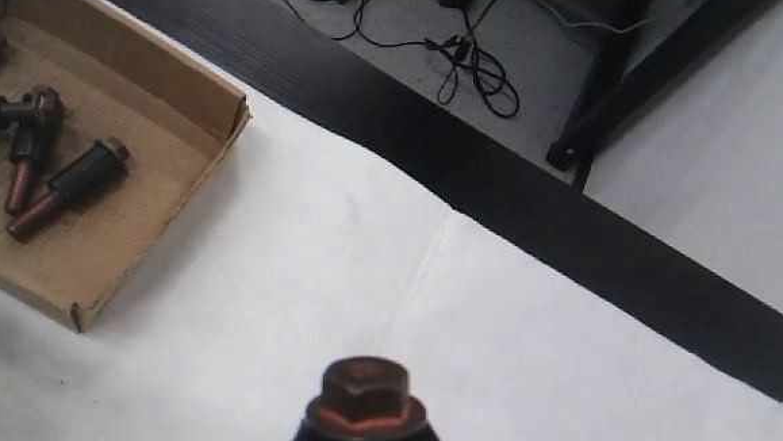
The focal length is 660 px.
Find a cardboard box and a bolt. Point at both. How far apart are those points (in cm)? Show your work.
Cardboard box: at (127, 87), depth ≈ 39.1 cm
Bolt: at (100, 165), depth ≈ 35.3 cm
Gap in the image plane ≈ 5.3 cm
Depth gap = 39.1 - 35.3 = 3.8 cm
Distance = sqrt(gap in the image plane^2 + depth gap^2) = sqrt(5.3^2 + 3.8^2) = 6.5 cm
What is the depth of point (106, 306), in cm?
34.3
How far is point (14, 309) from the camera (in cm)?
32.8
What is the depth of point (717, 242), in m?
0.87
